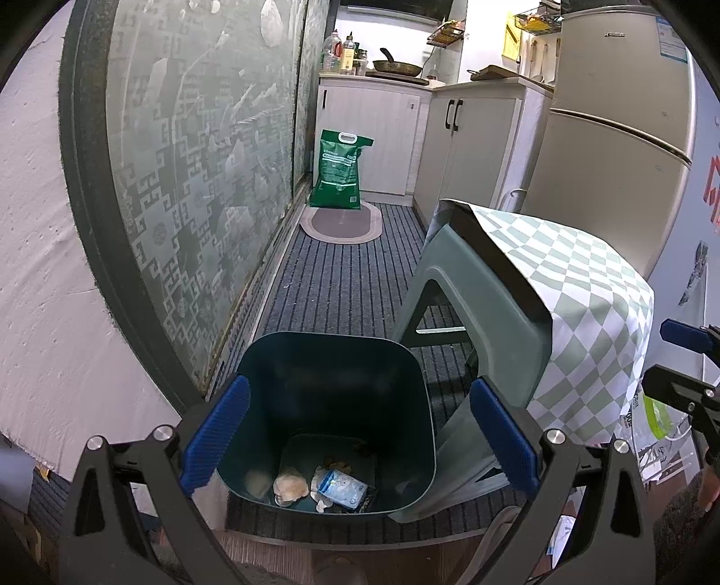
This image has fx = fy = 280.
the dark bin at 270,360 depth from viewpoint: 36 cm
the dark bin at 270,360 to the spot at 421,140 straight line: 140 cm
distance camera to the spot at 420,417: 30 cm
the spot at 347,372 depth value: 39 cm
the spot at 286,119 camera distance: 74 cm
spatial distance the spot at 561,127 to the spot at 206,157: 71 cm
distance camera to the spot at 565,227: 33 cm
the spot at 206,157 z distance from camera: 34 cm
